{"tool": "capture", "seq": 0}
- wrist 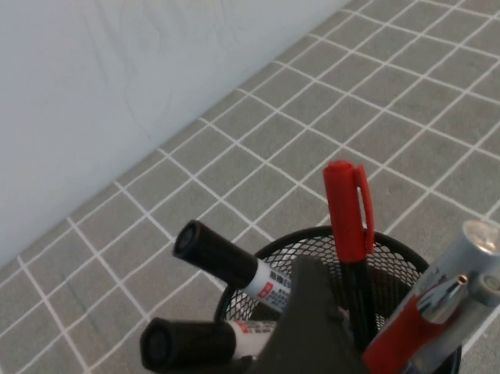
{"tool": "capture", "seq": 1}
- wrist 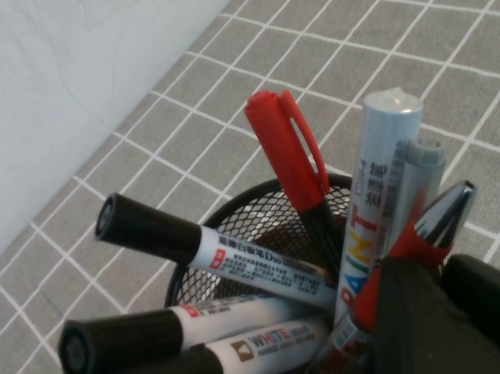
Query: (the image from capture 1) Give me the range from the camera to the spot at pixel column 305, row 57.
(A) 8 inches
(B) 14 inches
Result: B
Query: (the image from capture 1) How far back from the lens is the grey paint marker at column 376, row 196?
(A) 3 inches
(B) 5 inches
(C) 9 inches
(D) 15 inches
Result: B
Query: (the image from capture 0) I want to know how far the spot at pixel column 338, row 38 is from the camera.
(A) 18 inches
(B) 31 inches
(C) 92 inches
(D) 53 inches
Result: A
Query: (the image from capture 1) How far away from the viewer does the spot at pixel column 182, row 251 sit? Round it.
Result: 6 inches.
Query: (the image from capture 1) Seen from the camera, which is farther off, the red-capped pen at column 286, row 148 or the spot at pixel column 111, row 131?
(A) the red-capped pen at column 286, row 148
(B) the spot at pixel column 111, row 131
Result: B
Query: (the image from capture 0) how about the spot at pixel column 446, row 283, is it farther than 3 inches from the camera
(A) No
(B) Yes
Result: B
